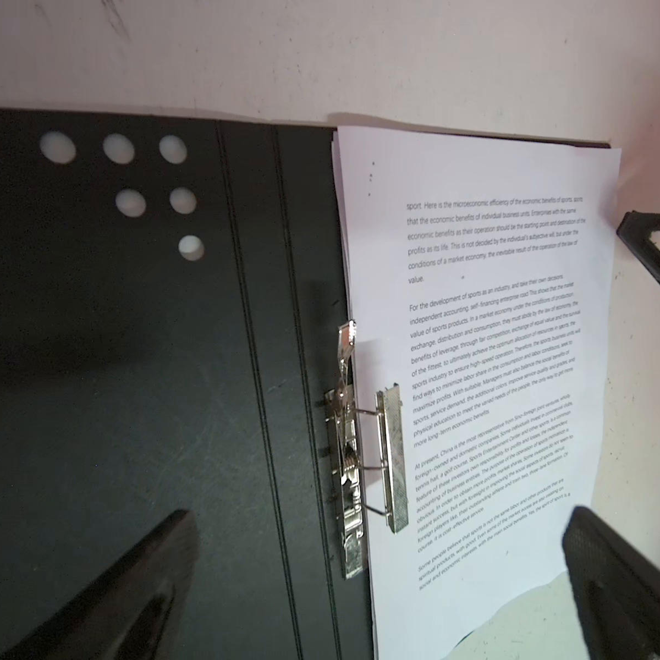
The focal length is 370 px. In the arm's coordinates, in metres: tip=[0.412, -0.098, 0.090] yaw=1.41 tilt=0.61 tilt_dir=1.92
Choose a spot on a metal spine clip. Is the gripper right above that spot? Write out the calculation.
Metal spine clip: pixel (350, 457)
Spot straight below the gripper: (278, 423)
Error right in the picture ≈ 0.032 m
Error up in the picture ≈ -0.020 m
Picture right, in the arm's axes = (cos(yaw), sin(yaw)) = (cos(1.41), sin(1.41)) = (0.160, 0.987)
Picture up, in the arm's axes = (-sin(yaw), cos(yaw)) = (-0.987, 0.160)
Move = error right × picture right + error up × picture up = 0.032 × (0.160, 0.987) + (-0.020) × (-0.987, 0.160) = (0.025, 0.028) m
Goal = tip + move = (0.412, -0.098) + (0.025, 0.028) = (0.437, -0.070) m
Distance to move = √(0.025² + 0.028²) = 0.038 m
Lined up (within 0.02 m)? 0.038 ≥ 0.02, so no
